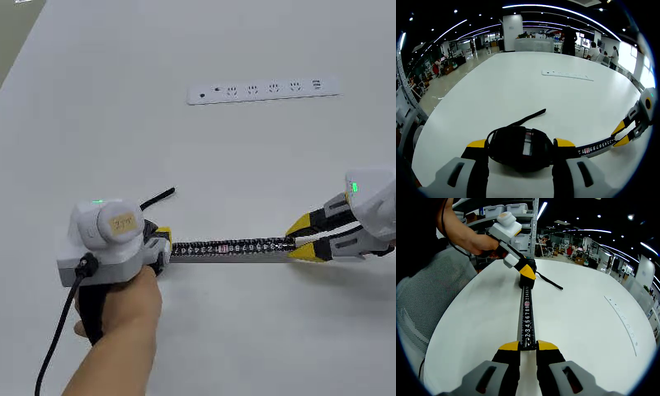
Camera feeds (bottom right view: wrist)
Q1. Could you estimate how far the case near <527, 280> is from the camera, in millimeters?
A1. 257 mm.

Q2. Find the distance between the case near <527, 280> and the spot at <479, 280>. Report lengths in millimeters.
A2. 216 mm.

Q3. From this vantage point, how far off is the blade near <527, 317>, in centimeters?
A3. 15.7 cm.

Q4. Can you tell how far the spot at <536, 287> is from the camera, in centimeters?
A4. 29.0 cm.

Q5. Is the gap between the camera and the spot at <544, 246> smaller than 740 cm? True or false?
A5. True.

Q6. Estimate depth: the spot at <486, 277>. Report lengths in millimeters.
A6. 340 mm.

